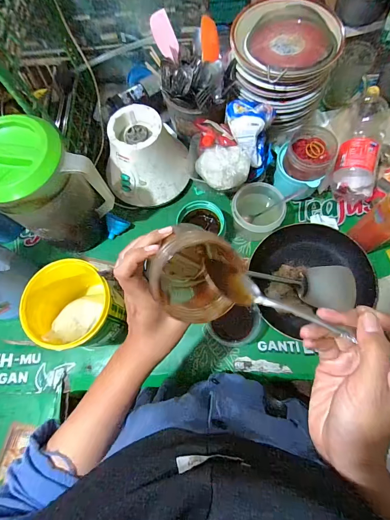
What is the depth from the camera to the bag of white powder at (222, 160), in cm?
54.6
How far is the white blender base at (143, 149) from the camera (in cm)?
61.2
